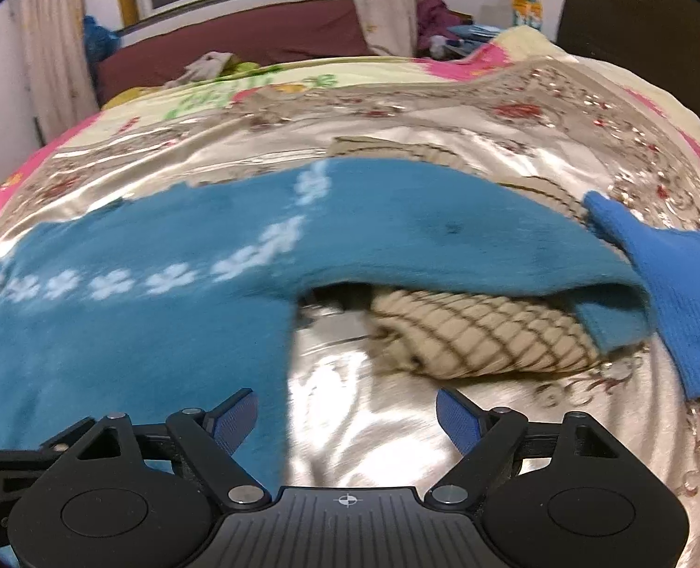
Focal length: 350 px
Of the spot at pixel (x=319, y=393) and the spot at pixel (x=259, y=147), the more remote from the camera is the spot at pixel (x=259, y=147).
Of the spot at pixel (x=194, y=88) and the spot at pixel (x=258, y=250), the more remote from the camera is the spot at pixel (x=194, y=88).
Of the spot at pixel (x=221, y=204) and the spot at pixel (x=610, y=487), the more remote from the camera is the spot at pixel (x=221, y=204).
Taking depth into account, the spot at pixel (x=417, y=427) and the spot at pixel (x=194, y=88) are 1148 millimetres apart.
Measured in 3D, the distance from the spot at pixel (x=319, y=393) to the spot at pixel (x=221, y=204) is 241 millimetres.
